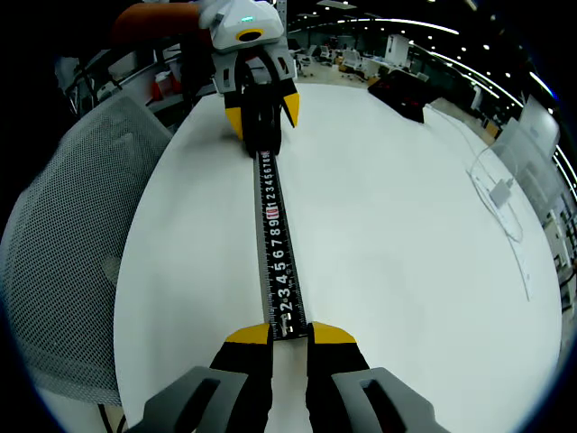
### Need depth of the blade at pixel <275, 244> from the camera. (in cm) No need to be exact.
15 cm from the camera.

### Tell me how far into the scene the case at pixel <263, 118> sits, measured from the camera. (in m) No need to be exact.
It's roughly 0.21 m from the lens.

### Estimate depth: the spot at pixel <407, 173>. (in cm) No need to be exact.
It's about 22 cm away.

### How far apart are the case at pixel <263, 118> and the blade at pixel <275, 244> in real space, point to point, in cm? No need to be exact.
They're about 16 cm apart.

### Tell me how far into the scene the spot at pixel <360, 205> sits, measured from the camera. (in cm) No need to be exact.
I'd estimate 19 cm.

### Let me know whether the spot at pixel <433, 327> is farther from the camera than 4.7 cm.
yes

